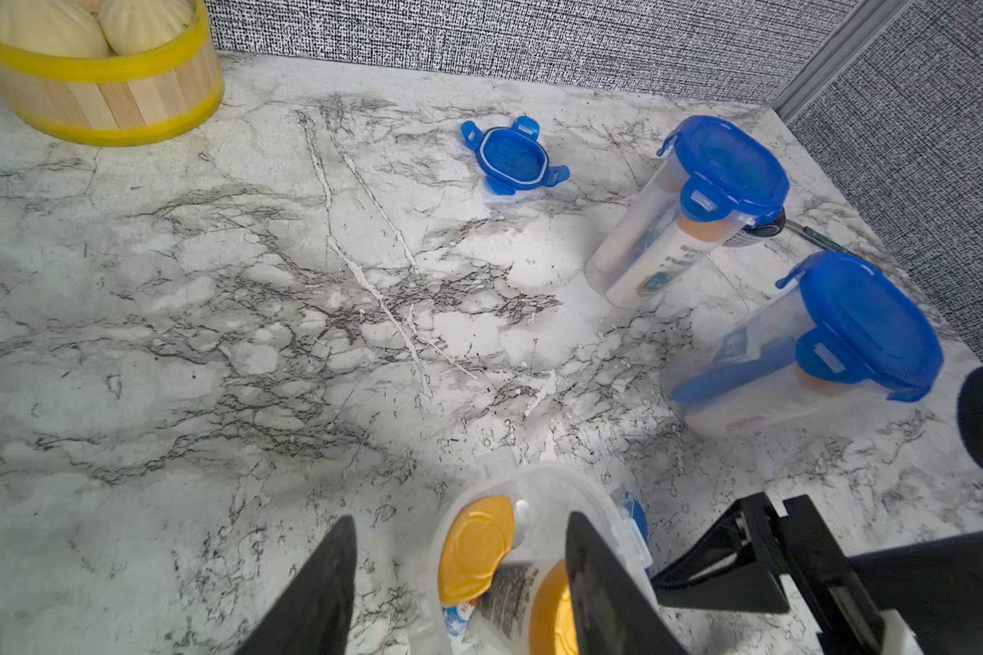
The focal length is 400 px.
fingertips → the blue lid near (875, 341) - 0.265 metres
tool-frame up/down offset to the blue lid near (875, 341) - down 0.026 metres
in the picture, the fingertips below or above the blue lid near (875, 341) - below
